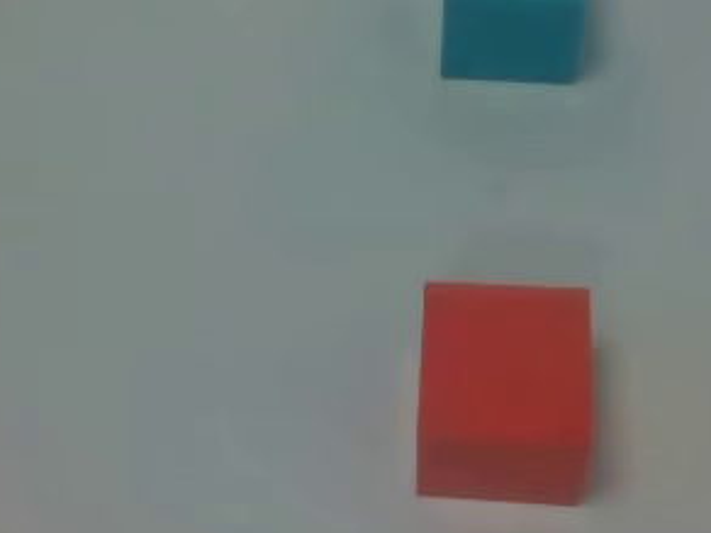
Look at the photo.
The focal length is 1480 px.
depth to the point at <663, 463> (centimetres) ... 37
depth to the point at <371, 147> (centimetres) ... 42
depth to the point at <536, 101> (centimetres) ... 43
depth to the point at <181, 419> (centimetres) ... 38
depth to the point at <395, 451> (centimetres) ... 38
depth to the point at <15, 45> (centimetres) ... 45
